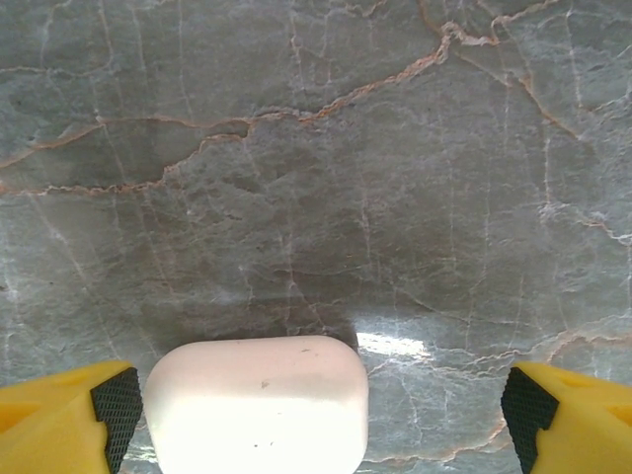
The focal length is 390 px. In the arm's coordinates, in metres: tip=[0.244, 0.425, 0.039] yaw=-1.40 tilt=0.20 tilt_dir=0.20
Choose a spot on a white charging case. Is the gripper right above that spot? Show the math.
White charging case: at (259, 405)
Spot straight below the gripper: (321, 371)
Gap right in the image ≈ -0.015 m
Gap up in the image ≈ -0.007 m
Image right, in the arm's axes = (cos(yaw), sin(yaw)) = (cos(-1.40), sin(-1.40)) = (0.170, -0.985)
Image up, in the arm's axes = (-sin(yaw), cos(yaw)) = (0.985, 0.170)
Move = gap right · image right + gap up · image up = -0.015 · (0.170, -0.985) + (-0.007) · (0.985, 0.170) = (-0.009, 0.014) m
Target = tip + move = (0.244, 0.425) + (-0.009, 0.014) = (0.235, 0.439) m
Length of the move = √((-0.009)² + 0.014²) = 0.017 m
Lined up (within 0.02 m)? 0.017 < 0.02, so yes
